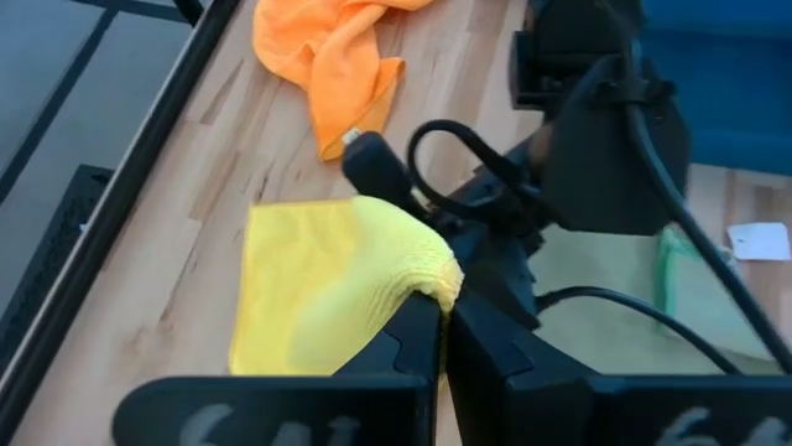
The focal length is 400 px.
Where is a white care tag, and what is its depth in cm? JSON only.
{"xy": [760, 239], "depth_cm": 37.5}
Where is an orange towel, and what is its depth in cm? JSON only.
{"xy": [314, 39], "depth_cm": 48.7}
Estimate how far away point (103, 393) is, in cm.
40.0
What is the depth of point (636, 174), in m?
0.167
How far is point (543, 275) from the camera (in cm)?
38.5
